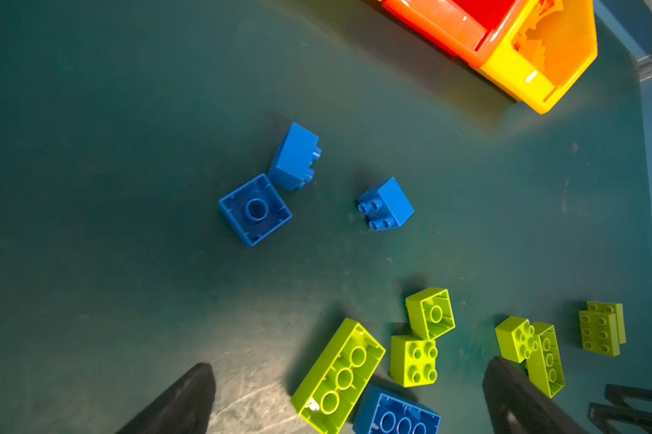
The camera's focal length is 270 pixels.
One person says the overturned blue brick at (254, 209) is left of the lone blue brick at (386, 203) in the camera view; another says right. Which word did the correct person use: right or left?
left
To keep a tool well away from the overturned blue brick at (254, 209), on which side of the lone blue brick at (386, 203) should it wait, left or right in the image?
right
